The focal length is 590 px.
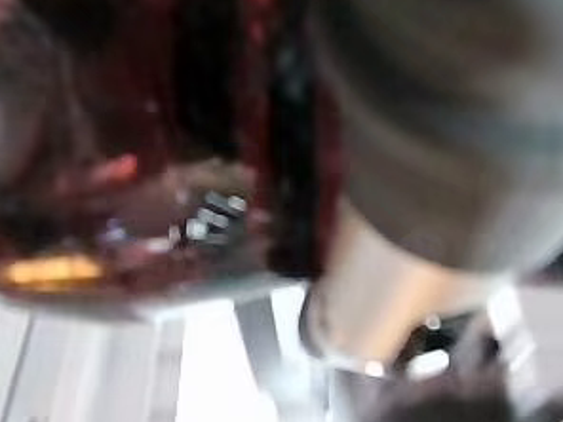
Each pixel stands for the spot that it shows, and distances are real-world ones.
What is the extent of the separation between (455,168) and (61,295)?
0.060m

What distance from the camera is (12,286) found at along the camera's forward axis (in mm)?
86

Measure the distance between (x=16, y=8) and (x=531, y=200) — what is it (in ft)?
0.247

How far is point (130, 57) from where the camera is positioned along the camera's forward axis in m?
0.088

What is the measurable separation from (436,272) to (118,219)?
45 mm

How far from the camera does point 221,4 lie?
91 mm

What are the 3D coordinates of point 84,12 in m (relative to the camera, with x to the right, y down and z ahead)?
(-0.029, -0.029, 0.088)

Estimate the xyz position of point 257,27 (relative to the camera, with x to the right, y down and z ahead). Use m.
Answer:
(-0.004, -0.028, 0.091)

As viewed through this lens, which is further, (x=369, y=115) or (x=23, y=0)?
(x=23, y=0)

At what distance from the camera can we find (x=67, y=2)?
88mm

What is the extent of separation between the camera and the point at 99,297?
3.54 inches

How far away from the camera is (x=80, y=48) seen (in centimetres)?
8.6

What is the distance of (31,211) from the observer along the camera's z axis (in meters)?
0.083

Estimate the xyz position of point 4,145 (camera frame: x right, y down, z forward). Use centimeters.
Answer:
(-4.0, -1.0, 8.5)

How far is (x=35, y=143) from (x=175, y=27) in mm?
27

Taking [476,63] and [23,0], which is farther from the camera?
[23,0]

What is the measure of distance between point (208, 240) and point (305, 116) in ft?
0.079

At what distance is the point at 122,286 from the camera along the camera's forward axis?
0.090 metres

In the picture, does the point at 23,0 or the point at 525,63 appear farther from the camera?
the point at 23,0

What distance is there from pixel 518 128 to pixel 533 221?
0.041ft

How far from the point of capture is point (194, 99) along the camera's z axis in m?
0.089
